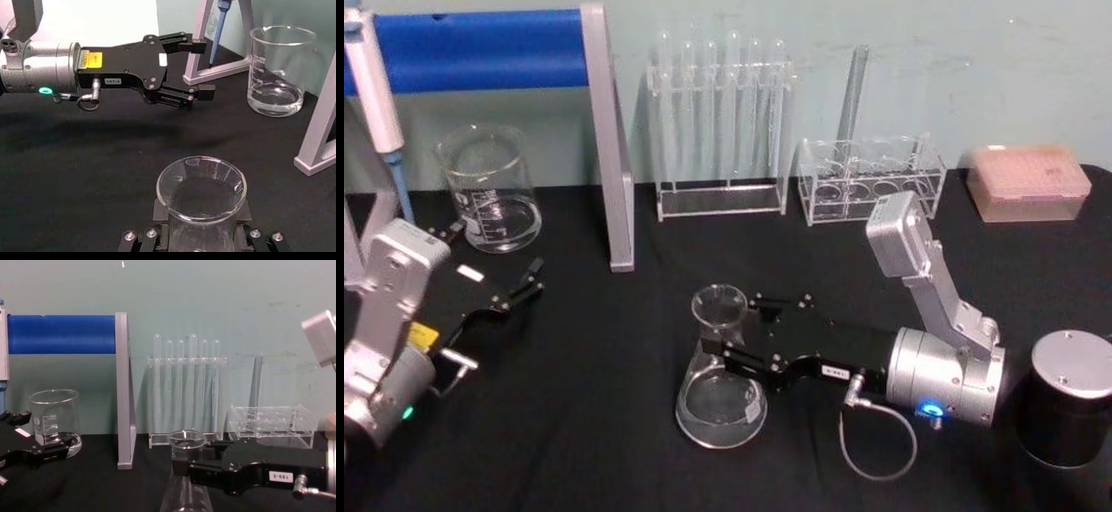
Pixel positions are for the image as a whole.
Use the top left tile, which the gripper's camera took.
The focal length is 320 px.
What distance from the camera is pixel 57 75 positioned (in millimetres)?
333

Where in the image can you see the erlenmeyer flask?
[200, 216]

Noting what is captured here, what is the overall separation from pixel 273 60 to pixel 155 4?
0.700 metres

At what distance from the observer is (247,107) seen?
0.495 meters

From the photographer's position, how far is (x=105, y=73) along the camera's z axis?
13.26 inches

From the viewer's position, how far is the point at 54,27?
97.3cm

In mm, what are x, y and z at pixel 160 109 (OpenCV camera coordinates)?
(-10, -26, 505)

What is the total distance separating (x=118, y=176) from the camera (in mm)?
383

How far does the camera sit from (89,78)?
1.127ft

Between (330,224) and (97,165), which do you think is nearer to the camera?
(330,224)

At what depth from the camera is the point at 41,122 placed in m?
0.499

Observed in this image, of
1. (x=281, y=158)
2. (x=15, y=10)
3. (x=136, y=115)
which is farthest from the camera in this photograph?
(x=136, y=115)

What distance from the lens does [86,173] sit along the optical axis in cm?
39.2

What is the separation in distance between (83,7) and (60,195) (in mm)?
754

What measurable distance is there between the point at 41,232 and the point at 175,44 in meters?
0.246

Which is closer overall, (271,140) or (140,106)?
(271,140)

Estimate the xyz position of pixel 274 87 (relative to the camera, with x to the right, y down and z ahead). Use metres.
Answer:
(0.153, -0.056, 0.449)

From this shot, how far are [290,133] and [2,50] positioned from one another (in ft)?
1.192
